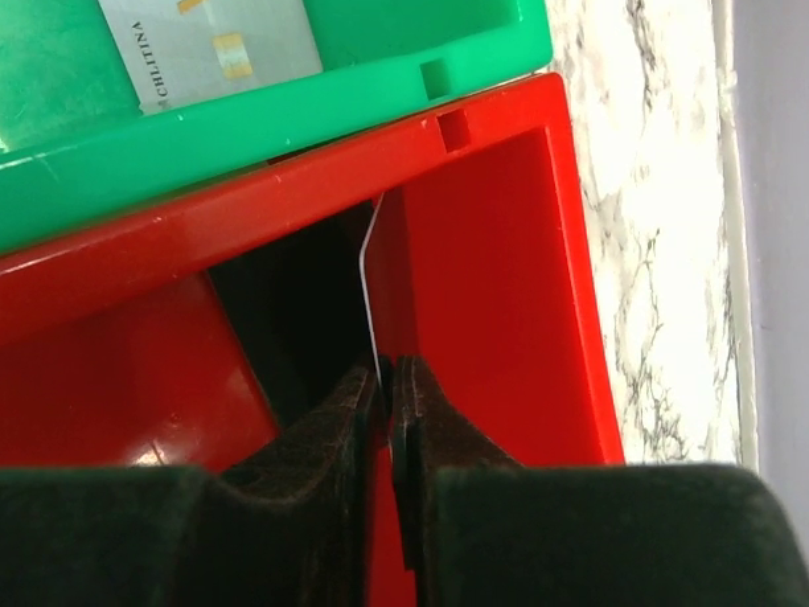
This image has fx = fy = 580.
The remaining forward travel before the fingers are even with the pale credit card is 68 mm.
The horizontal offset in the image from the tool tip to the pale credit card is 46 mm to the left.
